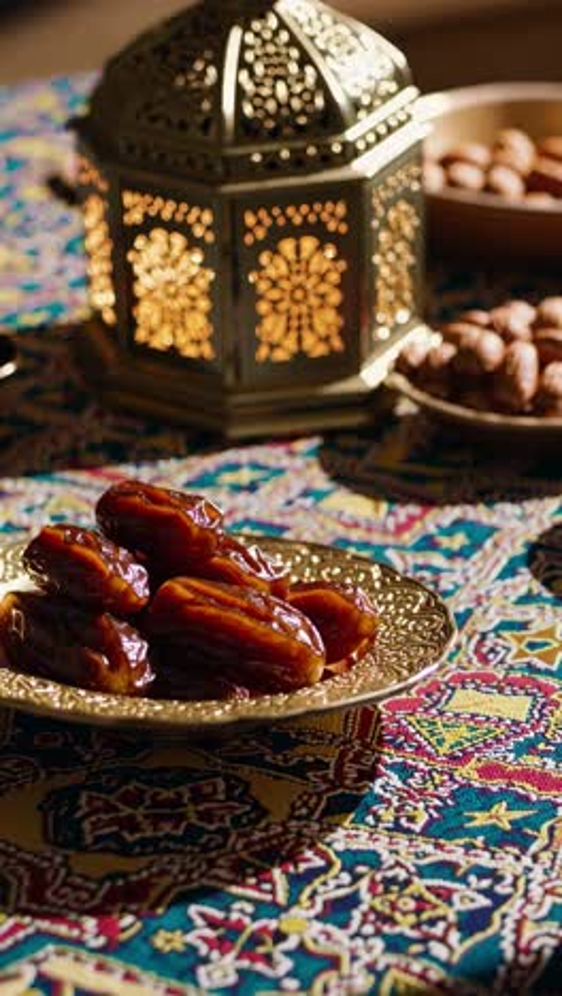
In this picture, how far from the camera is the lantern base? [inches]
34.0 in
In this picture, how far from the camera is the spot at x=143, y=460? [inches]
33.8 in
In this picture, how far from the camera is the single dried date seen at x=235, y=635? [inches]
25.7 in
In this picture, how far from the camera is the spot at x=71, y=250? [inches]
40.5 in
In this picture, how far from the camera is the spot at x=139, y=247? [inches]
33.9 in
In this picture, how far from the camera is the spot at x=454, y=130? [inches]
41.7 in
The lantern base seen at x=228, y=401 and the single dried date seen at x=235, y=635: distance? [inches]
8.7 in
